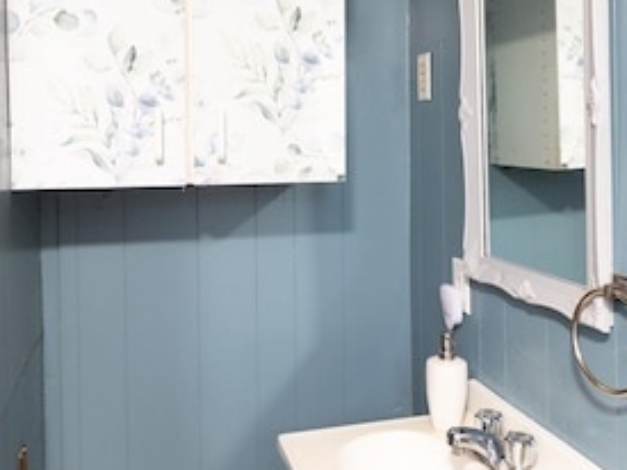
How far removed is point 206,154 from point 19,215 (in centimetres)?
39

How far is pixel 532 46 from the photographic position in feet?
3.87

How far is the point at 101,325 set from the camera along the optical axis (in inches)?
64.9

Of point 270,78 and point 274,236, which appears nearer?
point 270,78

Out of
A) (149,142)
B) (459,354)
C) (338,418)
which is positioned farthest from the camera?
(338,418)

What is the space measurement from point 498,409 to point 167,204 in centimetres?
92

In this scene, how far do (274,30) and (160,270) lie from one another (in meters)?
0.70

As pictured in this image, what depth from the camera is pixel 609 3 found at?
97cm

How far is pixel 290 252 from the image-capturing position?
1746 mm

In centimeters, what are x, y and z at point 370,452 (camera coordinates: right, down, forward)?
(12, 44, 137)

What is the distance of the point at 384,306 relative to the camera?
1830 millimetres

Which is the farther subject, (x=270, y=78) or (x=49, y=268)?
(x=49, y=268)

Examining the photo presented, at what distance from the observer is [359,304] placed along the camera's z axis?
71.3 inches

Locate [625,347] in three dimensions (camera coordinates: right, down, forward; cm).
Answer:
(48, 17, 99)

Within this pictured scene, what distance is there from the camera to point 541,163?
118 centimetres

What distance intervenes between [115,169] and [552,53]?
0.83m

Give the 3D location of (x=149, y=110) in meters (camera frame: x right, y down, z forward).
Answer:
(-0.31, -0.24, 1.24)

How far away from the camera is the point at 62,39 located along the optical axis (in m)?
1.19

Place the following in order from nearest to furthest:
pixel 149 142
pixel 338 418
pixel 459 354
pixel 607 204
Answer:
pixel 607 204, pixel 149 142, pixel 459 354, pixel 338 418

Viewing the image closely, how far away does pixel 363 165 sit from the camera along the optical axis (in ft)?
5.81

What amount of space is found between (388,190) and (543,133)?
0.67 m

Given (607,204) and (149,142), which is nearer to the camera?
(607,204)

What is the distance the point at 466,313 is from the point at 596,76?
662mm
